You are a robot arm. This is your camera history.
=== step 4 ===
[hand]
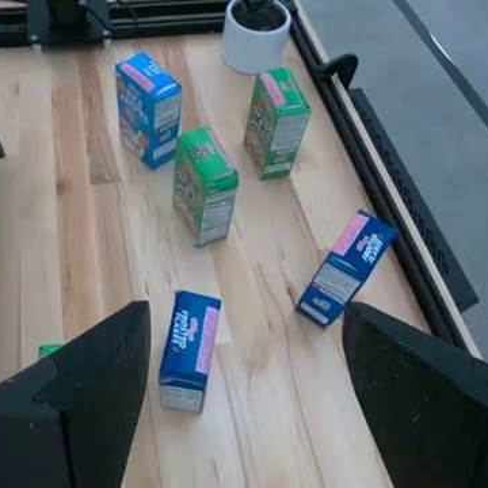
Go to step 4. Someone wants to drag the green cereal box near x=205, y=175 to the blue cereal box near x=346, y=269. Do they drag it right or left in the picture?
right
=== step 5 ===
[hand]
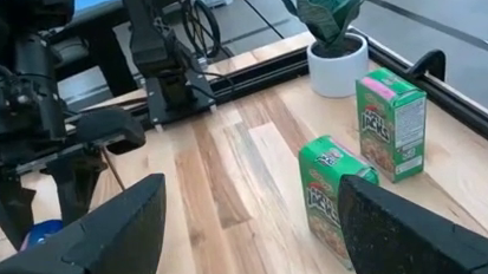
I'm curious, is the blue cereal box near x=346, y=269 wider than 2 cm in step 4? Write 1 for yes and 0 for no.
1
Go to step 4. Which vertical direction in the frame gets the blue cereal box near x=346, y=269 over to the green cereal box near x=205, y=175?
up
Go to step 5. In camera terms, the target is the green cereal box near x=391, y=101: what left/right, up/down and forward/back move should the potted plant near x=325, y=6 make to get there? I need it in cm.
right by 2.1; down by 16.1; back by 18.5
